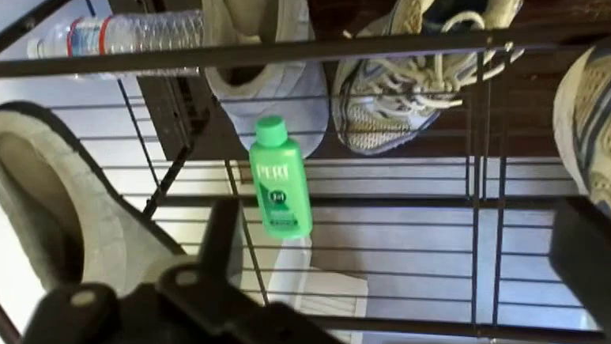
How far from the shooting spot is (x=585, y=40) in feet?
1.101

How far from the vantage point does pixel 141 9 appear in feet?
2.057

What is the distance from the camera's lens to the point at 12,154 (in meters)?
0.446

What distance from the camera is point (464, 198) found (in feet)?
2.198

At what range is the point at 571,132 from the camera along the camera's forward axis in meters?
0.349

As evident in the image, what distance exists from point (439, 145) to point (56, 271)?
49.2 cm

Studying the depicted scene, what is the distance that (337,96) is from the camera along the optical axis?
54.0cm

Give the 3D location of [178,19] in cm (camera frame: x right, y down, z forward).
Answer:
(-11.8, -14.2, 53.1)

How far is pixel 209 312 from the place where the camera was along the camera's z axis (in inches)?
4.07

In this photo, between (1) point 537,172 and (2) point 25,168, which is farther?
(1) point 537,172

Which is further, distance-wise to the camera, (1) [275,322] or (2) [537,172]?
(2) [537,172]

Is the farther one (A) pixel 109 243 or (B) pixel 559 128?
(A) pixel 109 243

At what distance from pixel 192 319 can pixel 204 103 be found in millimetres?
739

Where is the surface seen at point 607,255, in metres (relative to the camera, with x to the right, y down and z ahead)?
(0.069, 0.019, 0.135)

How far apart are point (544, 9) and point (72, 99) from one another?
77.2 cm

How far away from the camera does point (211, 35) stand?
50.8 cm

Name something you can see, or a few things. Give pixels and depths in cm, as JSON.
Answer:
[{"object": "green bottle", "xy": [284, 190], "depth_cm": 42.8}, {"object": "top shelf", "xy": [382, 45], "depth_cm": 36.5}]

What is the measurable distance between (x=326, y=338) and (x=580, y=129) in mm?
297
